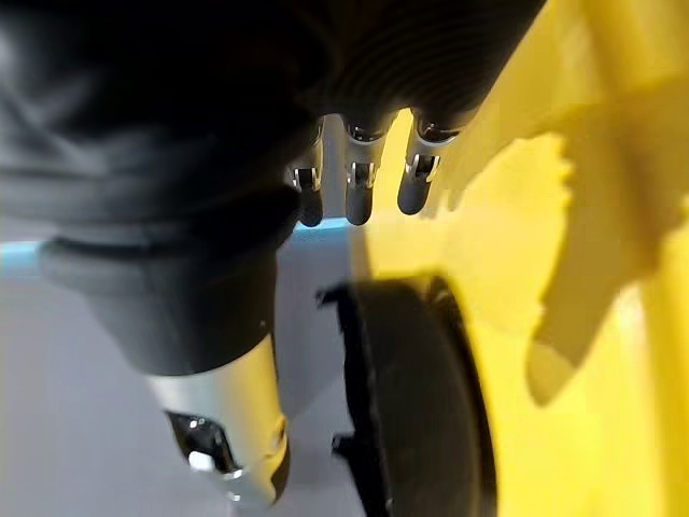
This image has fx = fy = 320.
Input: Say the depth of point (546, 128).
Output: 148 millimeters
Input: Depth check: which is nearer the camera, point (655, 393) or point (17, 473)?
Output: point (655, 393)
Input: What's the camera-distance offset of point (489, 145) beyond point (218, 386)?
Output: 102 millimeters
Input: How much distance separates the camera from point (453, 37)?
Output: 62 millimeters
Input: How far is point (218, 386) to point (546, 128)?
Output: 170 millimeters
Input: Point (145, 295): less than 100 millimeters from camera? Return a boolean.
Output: true
